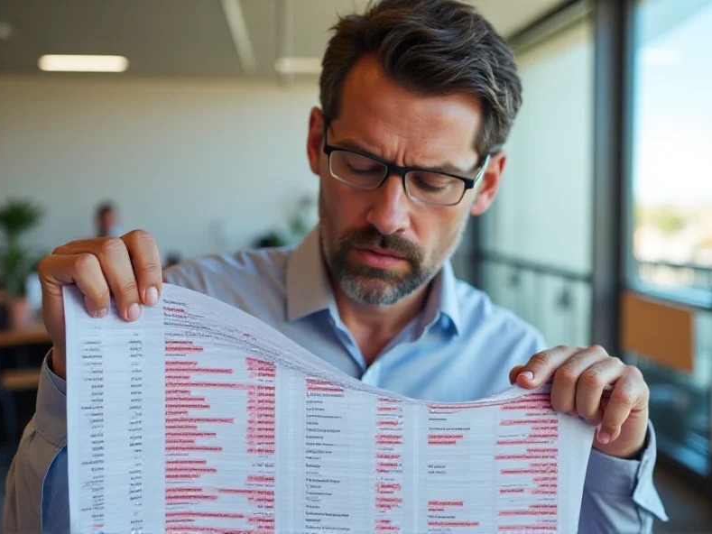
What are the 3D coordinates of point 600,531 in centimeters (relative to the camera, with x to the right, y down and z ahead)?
(41, 44, 108)

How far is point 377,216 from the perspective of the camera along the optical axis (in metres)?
1.09

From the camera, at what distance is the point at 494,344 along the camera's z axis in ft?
4.36

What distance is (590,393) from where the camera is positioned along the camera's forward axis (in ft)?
2.90

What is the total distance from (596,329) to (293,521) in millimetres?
4145

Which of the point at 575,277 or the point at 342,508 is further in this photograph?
the point at 575,277

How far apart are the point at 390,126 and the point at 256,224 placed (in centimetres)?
863

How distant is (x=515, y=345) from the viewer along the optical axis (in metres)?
1.32

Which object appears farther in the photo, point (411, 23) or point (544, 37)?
point (544, 37)

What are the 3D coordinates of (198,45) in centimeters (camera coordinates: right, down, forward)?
(-167, -235, 688)

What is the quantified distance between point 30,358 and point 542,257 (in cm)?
450

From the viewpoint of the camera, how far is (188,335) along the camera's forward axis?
86 centimetres

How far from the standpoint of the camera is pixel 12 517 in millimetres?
975

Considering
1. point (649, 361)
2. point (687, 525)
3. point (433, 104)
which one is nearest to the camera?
point (433, 104)

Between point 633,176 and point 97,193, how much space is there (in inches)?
292

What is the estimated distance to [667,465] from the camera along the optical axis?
4.19 m

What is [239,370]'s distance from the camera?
0.87 m

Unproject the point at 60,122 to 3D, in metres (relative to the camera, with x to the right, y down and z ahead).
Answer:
(-4.15, -2.04, 9.13)

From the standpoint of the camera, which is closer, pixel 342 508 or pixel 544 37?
pixel 342 508

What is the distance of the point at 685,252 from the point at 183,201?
23.3ft

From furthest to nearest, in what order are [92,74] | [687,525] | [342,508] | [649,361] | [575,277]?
[92,74]
[575,277]
[649,361]
[687,525]
[342,508]

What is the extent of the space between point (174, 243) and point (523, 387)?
8.97m

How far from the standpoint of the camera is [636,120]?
4453mm
